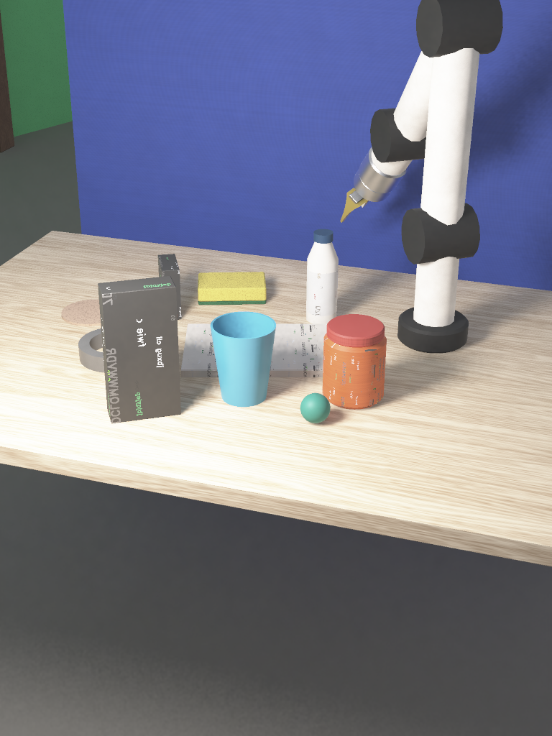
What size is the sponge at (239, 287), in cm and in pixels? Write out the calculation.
Physical size ≈ 10.9 cm
Edge pixels: (197, 289), (265, 287)
Size in pixels = √((265 − 197)² + (289 − 287)²) = 68 px
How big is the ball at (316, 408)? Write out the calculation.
Physical size ≈ 3.8 cm
Edge pixels: (300, 408), (330, 408)
Size in pixels = 330 − 300 = 30 px
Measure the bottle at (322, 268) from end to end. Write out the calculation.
Physical size ≈ 14.8 cm
Edge pixels: (321, 323), (323, 229)
Size in pixels = √((323 − 321)² + (323 − 229)²) = 94 px
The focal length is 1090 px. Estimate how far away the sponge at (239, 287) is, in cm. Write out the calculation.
Depth = focal length × physical size ÷ size in pixels = 1090 × 10.9 ÷ 68 = 174.7 cm
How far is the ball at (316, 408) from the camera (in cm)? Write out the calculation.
Depth = focal length × physical size ÷ size in pixels = 1090 × 3.8 ÷ 30 = 138.1 cm
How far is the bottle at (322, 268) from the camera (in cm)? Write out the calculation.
Depth = focal length × physical size ÷ size in pixels = 1090 × 14.8 ÷ 94 = 171.6 cm
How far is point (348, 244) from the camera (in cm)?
206.6
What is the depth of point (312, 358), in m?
1.584
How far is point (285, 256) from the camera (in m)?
2.117
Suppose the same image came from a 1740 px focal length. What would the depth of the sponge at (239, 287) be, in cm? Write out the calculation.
Depth = focal length × physical size ÷ size in pixels = 1740 × 10.9 ÷ 68 = 278.9 cm
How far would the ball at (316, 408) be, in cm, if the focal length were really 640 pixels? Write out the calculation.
Depth = focal length × physical size ÷ size in pixels = 640 × 3.8 ÷ 30 = 81.1 cm
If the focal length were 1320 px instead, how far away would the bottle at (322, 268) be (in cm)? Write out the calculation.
Depth = focal length × physical size ÷ size in pixels = 1320 × 14.8 ÷ 94 = 207.8 cm
